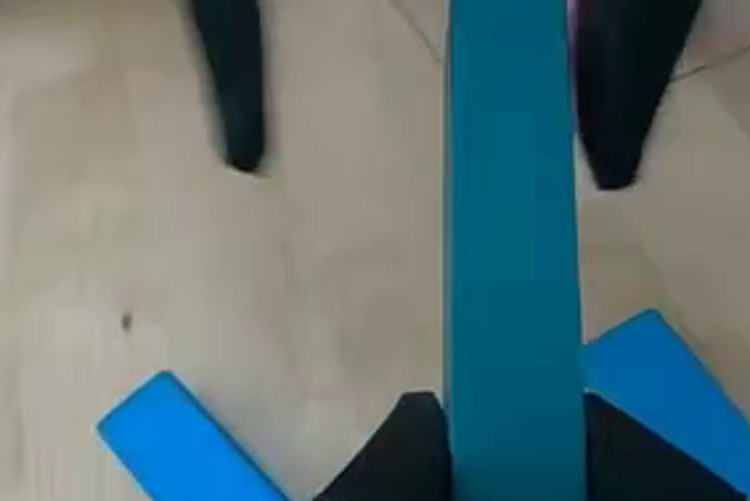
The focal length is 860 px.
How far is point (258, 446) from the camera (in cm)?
23.4
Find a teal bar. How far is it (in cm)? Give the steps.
Location: (510, 229)
Opposite edges: (447, 291), (577, 287)
Apparent size = √((577 - 447)² + (291 - 287)²) = 130 px
Actual size ≈ 1.4 cm
Depth = focal length × actual size / apparent size = 860 × 1.4 / 130 = 9.3 cm
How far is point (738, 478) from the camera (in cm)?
19.7
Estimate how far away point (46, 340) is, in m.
0.263
